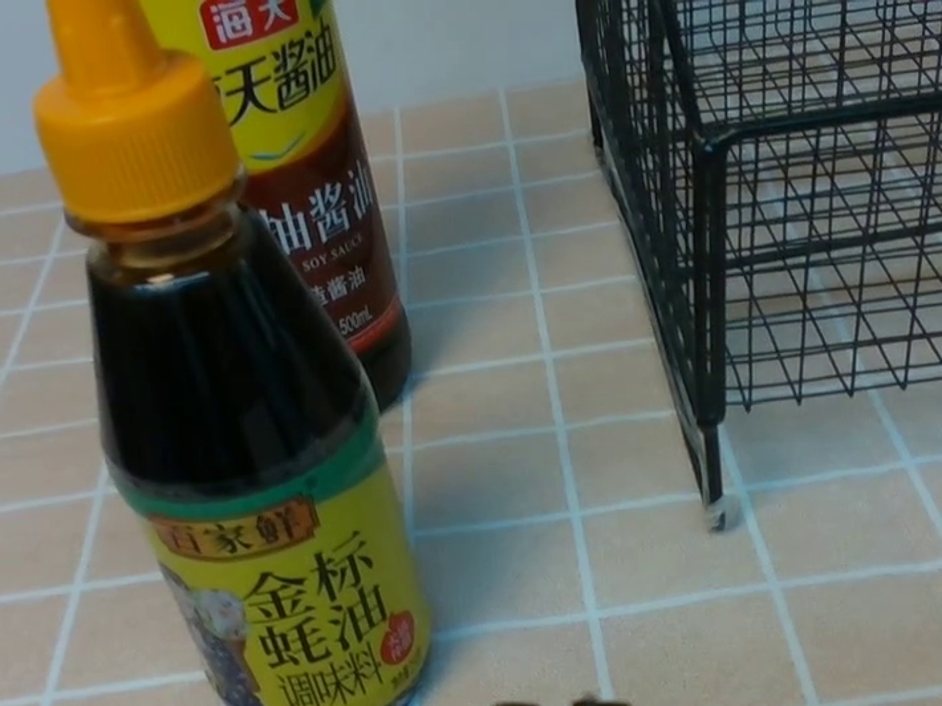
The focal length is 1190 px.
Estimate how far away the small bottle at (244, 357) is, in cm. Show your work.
Physical size ≈ 4.6 cm
Edges: (97, 393), (339, 334)
Size in pixels = √((339 − 97)² + (393 − 334)²) = 249 px
Distance from the camera = focal length × physical size / size in pixels = 1190 × 4.6 / 249 = 22.0 cm
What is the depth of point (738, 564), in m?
0.312
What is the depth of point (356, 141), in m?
0.333
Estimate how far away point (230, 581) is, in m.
0.239
